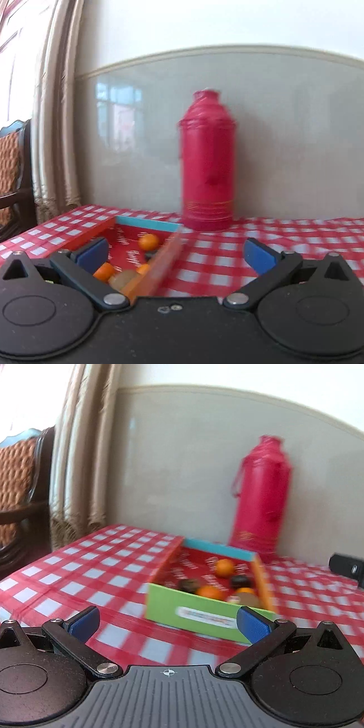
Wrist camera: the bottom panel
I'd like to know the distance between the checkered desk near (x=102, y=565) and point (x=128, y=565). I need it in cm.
Roughly 5.6 cm.

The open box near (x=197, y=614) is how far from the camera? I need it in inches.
Roughly 9.8 in.

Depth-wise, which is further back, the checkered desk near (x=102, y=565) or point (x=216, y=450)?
Point (x=216, y=450) is more distant.

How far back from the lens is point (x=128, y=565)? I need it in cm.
The camera is 42.4 cm from point (x=128, y=565).

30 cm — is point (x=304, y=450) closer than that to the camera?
no

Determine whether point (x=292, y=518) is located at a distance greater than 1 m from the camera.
no

